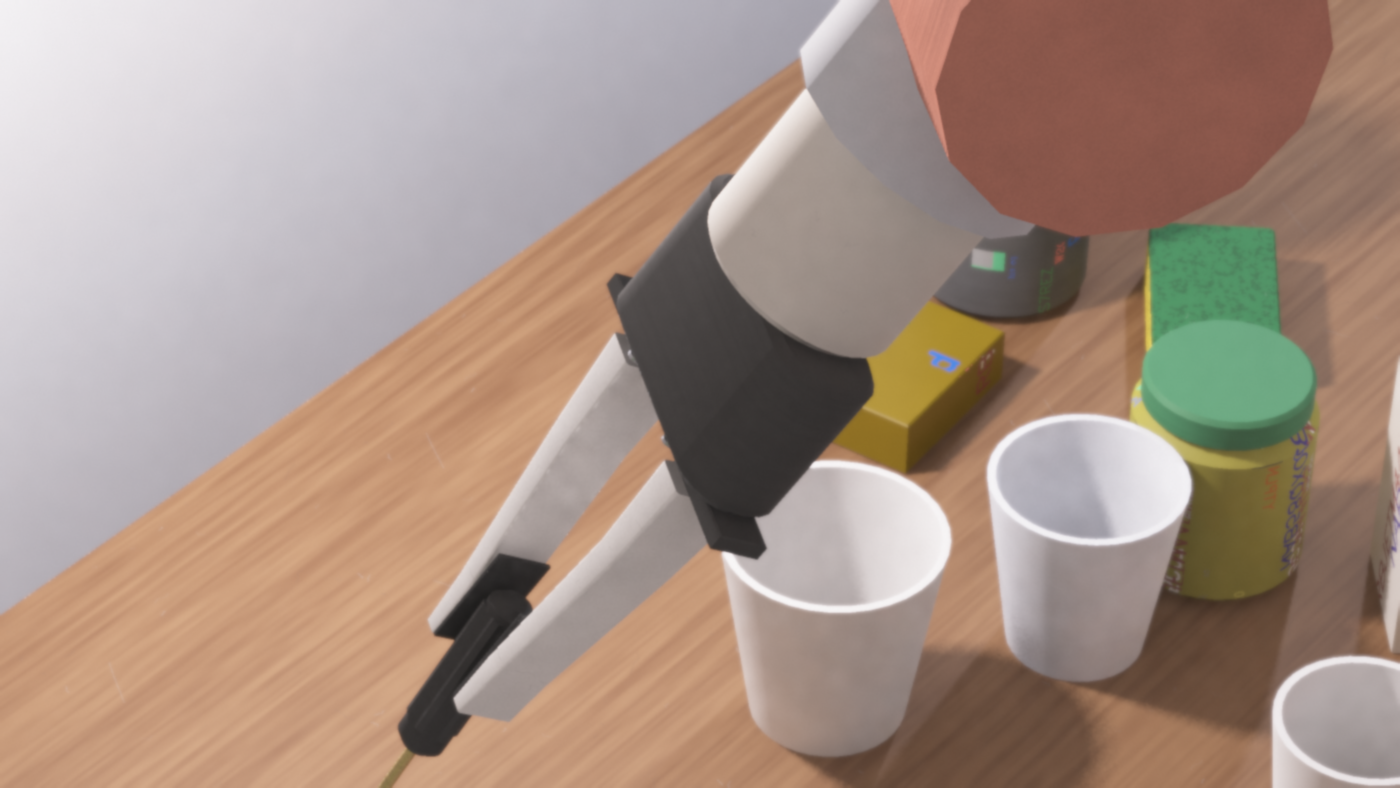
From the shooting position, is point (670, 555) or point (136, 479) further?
point (136, 479)

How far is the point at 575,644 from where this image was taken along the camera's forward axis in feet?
4.07

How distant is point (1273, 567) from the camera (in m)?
1.71

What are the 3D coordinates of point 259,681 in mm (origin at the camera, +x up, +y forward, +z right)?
(-115, 1670, -176)

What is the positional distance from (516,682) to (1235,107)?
29.9cm

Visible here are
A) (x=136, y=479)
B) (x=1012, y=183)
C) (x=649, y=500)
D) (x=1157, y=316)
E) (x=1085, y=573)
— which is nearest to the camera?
(x=1012, y=183)

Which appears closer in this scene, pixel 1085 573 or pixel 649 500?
pixel 649 500

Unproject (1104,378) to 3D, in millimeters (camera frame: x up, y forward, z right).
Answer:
(7, 1830, 177)

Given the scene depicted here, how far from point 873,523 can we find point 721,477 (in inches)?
18.94

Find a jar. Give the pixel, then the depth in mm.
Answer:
(1233, 452), 1666 mm

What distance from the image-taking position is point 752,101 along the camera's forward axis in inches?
78.44

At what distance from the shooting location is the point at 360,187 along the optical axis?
79.70 inches

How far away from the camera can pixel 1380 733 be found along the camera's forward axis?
5.094 feet

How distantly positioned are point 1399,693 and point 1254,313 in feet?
1.04

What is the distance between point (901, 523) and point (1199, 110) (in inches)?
22.41

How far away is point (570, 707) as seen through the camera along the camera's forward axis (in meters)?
1.66

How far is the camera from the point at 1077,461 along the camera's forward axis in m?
1.69

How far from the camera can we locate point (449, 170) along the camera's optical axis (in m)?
2.08
